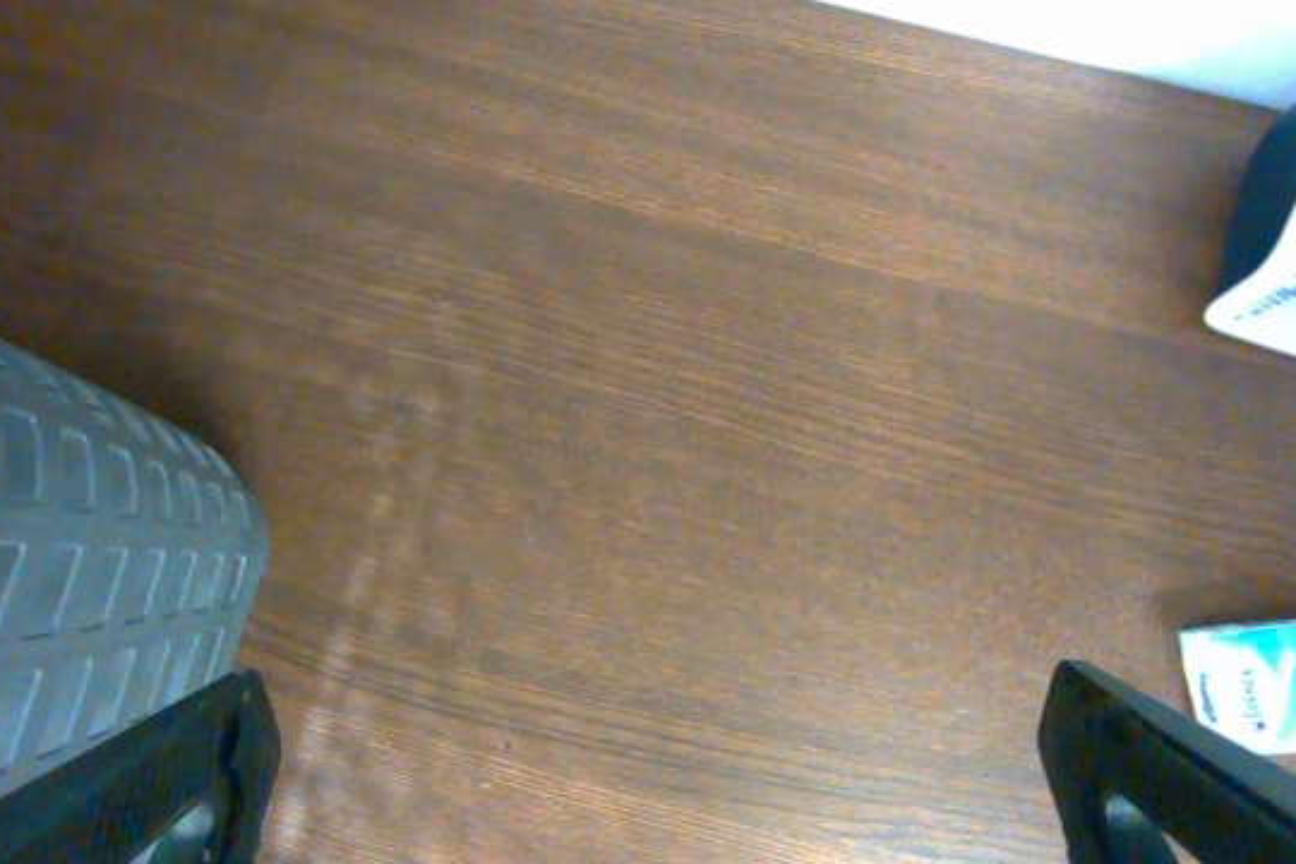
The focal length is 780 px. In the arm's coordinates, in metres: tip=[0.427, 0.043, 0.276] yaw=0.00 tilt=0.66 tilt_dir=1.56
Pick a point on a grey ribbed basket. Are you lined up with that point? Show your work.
Grey ribbed basket: pixel (82, 526)
Going straight down, the gripper lands at: (655, 623)
Error right in the picture ~ -0.166 m
Error up in the picture ~ 0.031 m
Picture right, in the arm's axes = (cos(yaw), sin(yaw)) = (cos(0.00), sin(0.00)) = (1.000, 0.000)
Picture up, in the arm's axes = (-sin(yaw), cos(yaw)) = (0.000, 1.000)
Move = error right * picture right + error up * picture up = -0.166 * (1.000, 0.000) + 0.031 * (0.000, 1.000) = (-0.166, 0.031) m
Target = tip + move = (0.427, 0.043) + (-0.166, 0.031) = (0.261, 0.074) m
Length of the move = sqrt((-0.166)**2 + 0.031**2) = 0.169 m
Lined up (within 0.02 m)? 0.169 >= 0.02, so no
